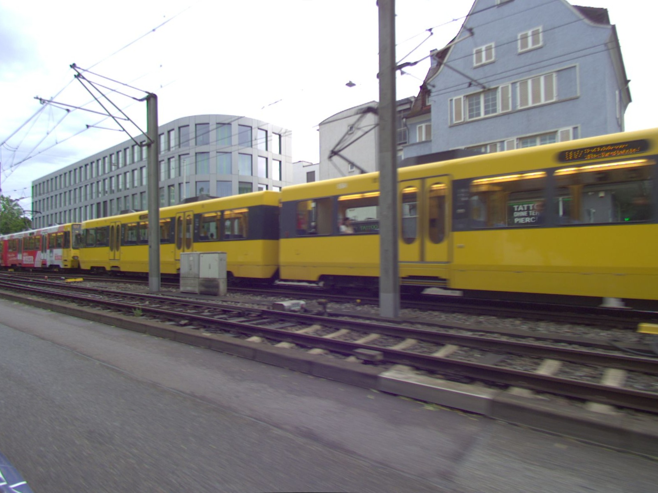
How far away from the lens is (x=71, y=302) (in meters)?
11.9

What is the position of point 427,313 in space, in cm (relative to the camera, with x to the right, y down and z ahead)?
(229, 152, 965)

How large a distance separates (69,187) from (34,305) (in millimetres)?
75883

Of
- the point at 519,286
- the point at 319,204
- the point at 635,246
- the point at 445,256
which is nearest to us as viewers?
the point at 635,246

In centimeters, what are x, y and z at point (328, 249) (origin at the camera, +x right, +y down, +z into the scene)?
(-3, 10, 1201)

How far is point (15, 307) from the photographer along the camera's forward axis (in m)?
11.3

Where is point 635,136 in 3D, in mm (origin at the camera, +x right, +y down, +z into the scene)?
(5415, -1900, 7523)

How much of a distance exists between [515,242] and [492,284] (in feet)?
3.27

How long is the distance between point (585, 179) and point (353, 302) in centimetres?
640

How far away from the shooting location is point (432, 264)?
9.92m

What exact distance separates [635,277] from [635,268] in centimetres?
15

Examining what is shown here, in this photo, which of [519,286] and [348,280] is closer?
[519,286]

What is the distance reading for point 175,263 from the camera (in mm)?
17668

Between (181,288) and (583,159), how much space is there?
14.3 meters

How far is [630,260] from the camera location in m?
7.51

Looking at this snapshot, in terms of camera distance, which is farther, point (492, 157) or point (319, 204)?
point (319, 204)

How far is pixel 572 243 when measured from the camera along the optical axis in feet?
26.5

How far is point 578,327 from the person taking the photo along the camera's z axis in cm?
793

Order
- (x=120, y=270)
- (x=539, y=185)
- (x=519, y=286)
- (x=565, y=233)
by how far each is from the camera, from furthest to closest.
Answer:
1. (x=120, y=270)
2. (x=539, y=185)
3. (x=519, y=286)
4. (x=565, y=233)

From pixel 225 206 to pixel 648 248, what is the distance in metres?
12.5

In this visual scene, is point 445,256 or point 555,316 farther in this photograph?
point 445,256

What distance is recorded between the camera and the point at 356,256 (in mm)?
11357

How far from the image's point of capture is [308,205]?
15215 mm
